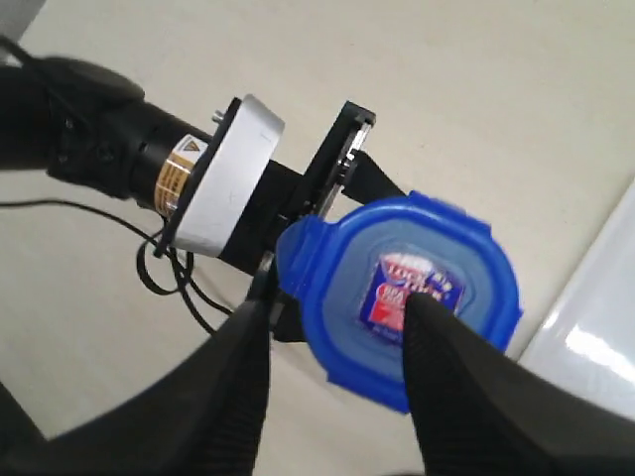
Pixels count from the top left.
**Question:** Tell me which of point (x=261, y=402) and the blue lid at pixel (x=397, y=253) sits nearer to the lens.
**Answer:** point (x=261, y=402)

**Question:** I'm trying to tell which is farther from the camera, point (x=522, y=102) or point (x=281, y=91).
**Answer:** point (x=281, y=91)

**Question:** Tell me the distance from the viewpoint to point (x=196, y=287). Give it in cm.
**Answer:** 41.4

**Question:** Find the distance between point (x=353, y=133) and the camera. Give it in cm.
**Answer:** 22.4

**Question:** point (x=237, y=178) or point (x=487, y=349) nearer to camera
**Answer:** point (x=487, y=349)

